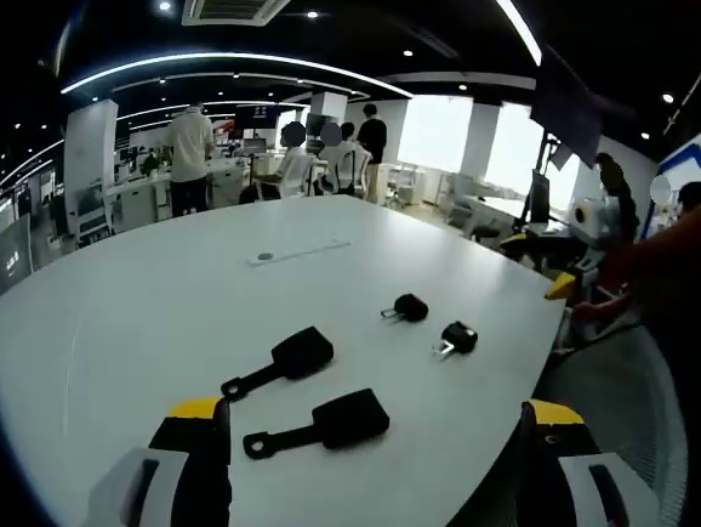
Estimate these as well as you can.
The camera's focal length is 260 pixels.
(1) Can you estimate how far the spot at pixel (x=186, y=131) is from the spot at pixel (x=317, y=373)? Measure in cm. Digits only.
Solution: 264
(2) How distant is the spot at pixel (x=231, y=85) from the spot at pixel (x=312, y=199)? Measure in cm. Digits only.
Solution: 604
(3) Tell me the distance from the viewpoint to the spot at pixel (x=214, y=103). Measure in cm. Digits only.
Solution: 477
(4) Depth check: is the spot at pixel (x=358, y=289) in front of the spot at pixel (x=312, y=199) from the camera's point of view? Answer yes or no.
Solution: Yes
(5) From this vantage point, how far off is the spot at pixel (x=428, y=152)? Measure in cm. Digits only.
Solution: 508
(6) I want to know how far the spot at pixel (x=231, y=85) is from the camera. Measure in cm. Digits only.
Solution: 464
